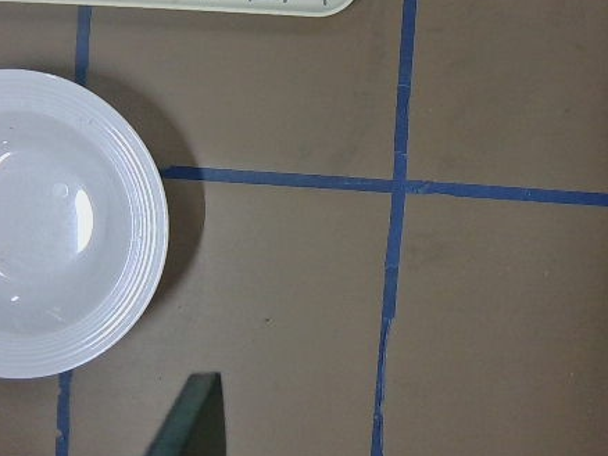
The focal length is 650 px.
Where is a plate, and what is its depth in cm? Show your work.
Pixel: (46, 207)
Edges: (44, 74), (44, 374)
Apparent span = 374 - 74 = 300 px
Actual span ≈ 21.9 cm
Depth = focal length * actual span / apparent span = 650 * 21.9 / 300 = 47.4 cm
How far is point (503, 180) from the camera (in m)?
0.49
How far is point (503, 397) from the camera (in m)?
0.50
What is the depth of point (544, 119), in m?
0.49
